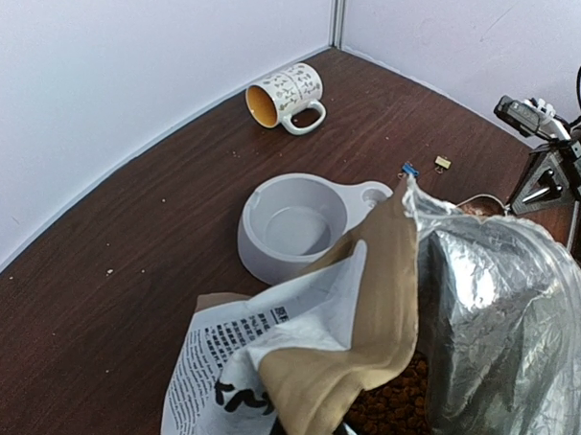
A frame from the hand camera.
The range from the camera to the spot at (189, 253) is 42.6 centimetres.
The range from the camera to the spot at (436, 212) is 10.9 centimetres.
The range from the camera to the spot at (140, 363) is 33.5 centimetres.
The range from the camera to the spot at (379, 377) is 6.8 centimetres.
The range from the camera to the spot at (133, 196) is 48.8 centimetres.
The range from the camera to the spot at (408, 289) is 8.8 centimetres.
